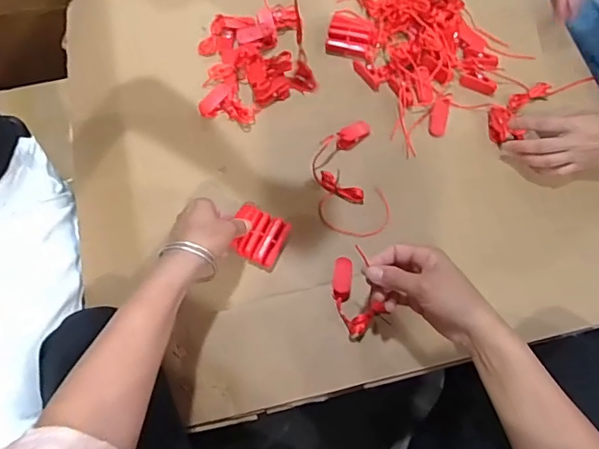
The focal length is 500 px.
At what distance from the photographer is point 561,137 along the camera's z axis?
59.7 centimetres

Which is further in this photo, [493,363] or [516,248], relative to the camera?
[516,248]

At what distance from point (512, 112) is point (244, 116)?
360 millimetres

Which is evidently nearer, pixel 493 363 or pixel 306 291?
pixel 493 363

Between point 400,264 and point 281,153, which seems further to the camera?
point 281,153

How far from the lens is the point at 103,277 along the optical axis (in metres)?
0.641

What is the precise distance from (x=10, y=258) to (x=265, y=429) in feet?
1.749

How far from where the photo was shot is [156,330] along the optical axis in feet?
1.439

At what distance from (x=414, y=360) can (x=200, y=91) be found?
44.2cm

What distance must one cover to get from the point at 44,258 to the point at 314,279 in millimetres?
360

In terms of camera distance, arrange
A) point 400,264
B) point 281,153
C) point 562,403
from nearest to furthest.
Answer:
point 562,403, point 400,264, point 281,153

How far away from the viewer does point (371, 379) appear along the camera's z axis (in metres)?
0.559

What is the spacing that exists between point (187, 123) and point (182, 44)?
0.126 m

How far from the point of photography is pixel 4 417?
541mm

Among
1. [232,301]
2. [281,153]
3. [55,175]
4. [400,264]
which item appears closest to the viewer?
[400,264]

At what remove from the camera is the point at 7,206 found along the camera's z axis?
26.09 inches

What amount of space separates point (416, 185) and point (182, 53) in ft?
1.227

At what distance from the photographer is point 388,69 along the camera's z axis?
68.0cm

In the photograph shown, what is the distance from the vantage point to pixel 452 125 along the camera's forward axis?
0.666 meters

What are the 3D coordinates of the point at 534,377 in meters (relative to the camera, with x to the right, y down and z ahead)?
(0.205, 0.133, 0.439)

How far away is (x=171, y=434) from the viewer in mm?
516

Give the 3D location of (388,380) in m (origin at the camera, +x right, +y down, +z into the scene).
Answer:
(0.099, 0.173, 0.559)

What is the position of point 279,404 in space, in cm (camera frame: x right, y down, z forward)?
(-2.2, 20.1, 56.3)
